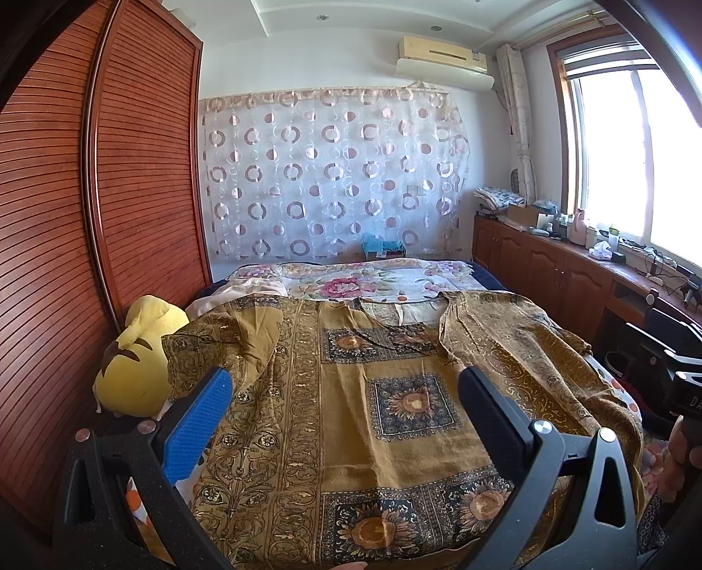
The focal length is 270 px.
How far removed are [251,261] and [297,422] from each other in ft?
6.894

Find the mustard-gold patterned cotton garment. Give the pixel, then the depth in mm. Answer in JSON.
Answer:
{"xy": [351, 421], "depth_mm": 272}

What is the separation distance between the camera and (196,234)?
3.817 ft

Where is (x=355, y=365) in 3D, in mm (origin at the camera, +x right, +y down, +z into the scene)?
(15, 96, 362)

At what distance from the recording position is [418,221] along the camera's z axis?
83.77 inches

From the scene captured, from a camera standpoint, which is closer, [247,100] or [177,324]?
[177,324]

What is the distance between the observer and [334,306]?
51.1 cm

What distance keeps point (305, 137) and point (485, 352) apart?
2027 mm

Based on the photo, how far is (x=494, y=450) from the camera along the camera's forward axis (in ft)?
0.223

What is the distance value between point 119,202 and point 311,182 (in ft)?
5.167

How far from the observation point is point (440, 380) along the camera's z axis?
32.7cm

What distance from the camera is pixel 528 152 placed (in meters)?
1.591

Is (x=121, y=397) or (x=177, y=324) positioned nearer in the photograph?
(x=121, y=397)

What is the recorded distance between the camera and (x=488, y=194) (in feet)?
6.076

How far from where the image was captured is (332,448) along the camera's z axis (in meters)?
0.237

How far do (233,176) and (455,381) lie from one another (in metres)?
2.169

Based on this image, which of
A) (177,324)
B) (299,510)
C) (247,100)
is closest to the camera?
(299,510)

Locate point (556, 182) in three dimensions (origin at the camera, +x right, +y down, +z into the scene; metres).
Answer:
(1.618, -0.857, 1.448)

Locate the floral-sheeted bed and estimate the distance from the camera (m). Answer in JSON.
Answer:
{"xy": [364, 276], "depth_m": 1.383}
